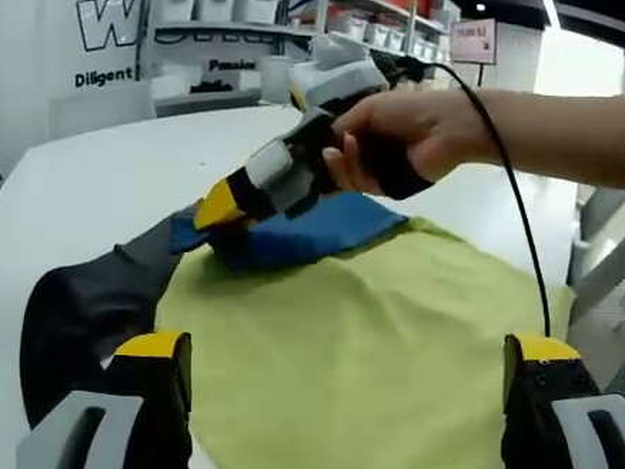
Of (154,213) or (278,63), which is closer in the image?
(154,213)

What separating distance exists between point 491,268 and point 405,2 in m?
4.80

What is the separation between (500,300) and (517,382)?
22.4 centimetres

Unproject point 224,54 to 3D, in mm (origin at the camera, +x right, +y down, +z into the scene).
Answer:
(-885, -1668, 2427)

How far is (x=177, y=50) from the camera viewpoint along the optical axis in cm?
210.8

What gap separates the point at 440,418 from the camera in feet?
0.53

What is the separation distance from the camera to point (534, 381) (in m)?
0.07

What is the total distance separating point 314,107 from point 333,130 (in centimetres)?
2.5

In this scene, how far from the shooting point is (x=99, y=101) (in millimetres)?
829

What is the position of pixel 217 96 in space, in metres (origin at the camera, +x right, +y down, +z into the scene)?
(-0.733, -1.006, 2.013)

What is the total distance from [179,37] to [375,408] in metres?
2.88

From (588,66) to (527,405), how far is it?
233.43 inches

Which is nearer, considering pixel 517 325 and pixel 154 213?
pixel 517 325

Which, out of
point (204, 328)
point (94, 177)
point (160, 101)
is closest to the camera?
point (204, 328)

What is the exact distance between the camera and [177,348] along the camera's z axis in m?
0.10

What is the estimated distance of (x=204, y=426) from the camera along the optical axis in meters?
0.15

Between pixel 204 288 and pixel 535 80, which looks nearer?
pixel 204 288

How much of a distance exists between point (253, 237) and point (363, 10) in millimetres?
3906

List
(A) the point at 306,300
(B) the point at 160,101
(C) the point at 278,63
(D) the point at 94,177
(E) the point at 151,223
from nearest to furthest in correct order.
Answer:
(A) the point at 306,300 < (E) the point at 151,223 < (D) the point at 94,177 < (B) the point at 160,101 < (C) the point at 278,63

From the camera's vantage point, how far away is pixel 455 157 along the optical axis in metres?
0.19

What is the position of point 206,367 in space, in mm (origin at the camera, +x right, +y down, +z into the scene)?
(-78, 96, 194)

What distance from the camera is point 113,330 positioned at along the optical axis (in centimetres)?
19.6

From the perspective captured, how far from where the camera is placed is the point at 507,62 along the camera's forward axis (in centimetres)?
399.8
